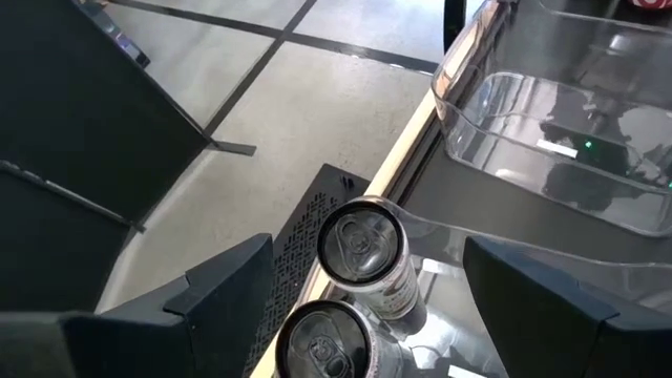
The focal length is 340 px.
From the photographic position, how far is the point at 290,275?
677 millimetres

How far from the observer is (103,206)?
141.8cm

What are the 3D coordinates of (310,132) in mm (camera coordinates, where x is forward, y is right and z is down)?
(1583, -135, -275)

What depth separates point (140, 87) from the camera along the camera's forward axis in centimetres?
130.5

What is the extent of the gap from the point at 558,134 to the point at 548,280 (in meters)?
0.373

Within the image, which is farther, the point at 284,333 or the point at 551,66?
the point at 551,66

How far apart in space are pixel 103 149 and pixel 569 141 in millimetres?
1521

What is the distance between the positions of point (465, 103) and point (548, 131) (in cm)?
9.9

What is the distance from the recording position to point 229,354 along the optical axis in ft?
0.247

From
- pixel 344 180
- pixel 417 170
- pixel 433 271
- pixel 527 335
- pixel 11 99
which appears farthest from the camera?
pixel 11 99

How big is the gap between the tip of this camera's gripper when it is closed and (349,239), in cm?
10.3

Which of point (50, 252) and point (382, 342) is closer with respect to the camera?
point (382, 342)

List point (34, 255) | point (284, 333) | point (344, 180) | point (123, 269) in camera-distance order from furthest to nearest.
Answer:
point (123, 269) > point (34, 255) > point (344, 180) > point (284, 333)

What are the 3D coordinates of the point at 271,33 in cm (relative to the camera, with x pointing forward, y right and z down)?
(202.6, -40.6, -95.2)

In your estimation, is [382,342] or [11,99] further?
[11,99]

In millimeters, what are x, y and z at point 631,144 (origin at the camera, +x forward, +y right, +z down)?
(350, 304, -50)

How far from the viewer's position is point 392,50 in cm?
169.4

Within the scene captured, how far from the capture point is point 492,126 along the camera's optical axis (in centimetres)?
40.2

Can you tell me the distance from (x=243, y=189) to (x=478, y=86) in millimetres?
1269

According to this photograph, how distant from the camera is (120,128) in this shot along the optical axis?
133.2 centimetres

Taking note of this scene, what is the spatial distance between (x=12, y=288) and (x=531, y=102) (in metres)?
1.607

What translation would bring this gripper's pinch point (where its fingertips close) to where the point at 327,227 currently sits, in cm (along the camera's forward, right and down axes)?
(10.9, -1.8, 0.4)

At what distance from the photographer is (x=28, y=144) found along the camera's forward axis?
44.84 inches

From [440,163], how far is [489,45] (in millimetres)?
186

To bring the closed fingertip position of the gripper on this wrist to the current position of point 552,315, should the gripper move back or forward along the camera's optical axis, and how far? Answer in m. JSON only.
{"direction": "back", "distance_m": 0.040}

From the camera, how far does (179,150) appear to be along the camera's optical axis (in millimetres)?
1574

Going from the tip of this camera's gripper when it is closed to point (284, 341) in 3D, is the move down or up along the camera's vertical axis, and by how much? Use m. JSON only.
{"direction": "down", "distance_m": 0.066}
